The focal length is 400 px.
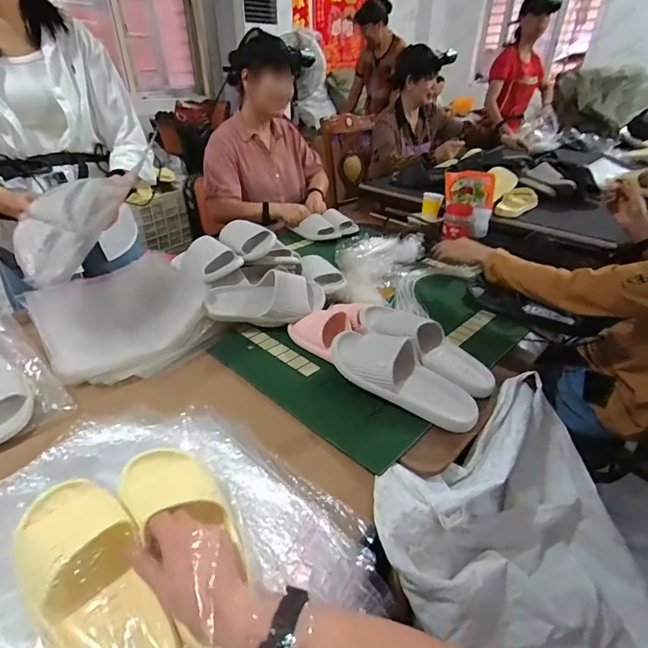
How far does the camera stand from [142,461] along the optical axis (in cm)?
53.7

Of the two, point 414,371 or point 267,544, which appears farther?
point 414,371

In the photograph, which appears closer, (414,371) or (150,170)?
(414,371)

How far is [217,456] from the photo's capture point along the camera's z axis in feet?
1.98

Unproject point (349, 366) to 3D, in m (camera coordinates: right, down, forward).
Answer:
(0.047, 0.079, 0.743)

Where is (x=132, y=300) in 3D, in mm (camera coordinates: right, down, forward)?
(-488, -60, 1022)

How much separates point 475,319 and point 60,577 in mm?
915

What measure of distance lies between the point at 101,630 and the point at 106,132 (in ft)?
3.77

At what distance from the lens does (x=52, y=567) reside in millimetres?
381

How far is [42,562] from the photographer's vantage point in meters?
0.39

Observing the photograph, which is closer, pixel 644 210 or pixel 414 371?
pixel 414 371

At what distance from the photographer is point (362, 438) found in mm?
652

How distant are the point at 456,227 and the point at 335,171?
156.1 centimetres

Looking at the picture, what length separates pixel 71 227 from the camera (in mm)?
779

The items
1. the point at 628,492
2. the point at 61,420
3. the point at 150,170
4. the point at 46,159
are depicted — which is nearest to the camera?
the point at 61,420

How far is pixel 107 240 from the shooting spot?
118.0 cm

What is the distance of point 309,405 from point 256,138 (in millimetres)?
1249

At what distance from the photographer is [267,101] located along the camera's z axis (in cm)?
151.8

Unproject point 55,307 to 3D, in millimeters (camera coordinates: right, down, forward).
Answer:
(-636, -40, 950)

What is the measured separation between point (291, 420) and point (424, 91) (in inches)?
81.22

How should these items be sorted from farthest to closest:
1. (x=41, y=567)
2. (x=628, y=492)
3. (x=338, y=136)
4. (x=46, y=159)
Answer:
(x=338, y=136) > (x=628, y=492) > (x=46, y=159) > (x=41, y=567)

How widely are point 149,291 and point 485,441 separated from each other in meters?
0.86

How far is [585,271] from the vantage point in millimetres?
831
